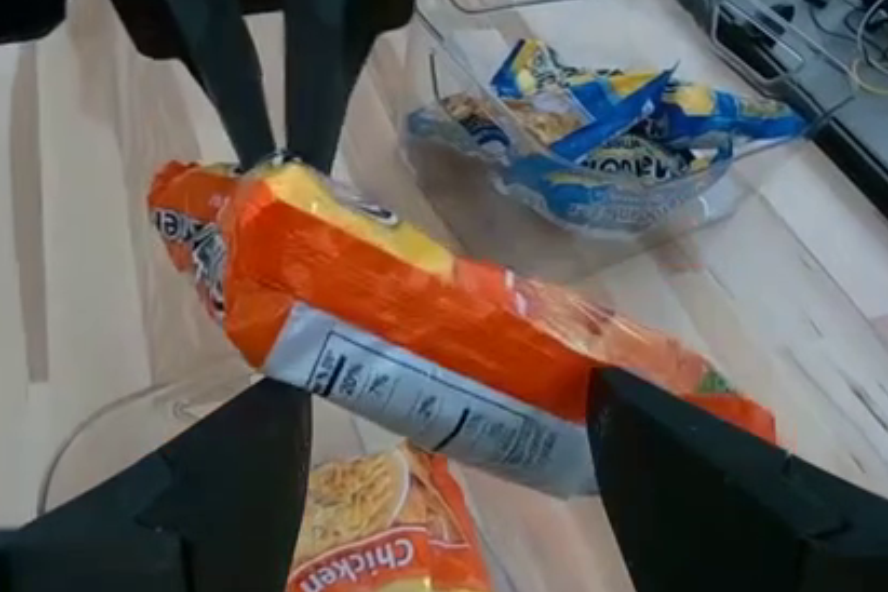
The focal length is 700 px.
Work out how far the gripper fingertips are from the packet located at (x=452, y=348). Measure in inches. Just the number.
0.4

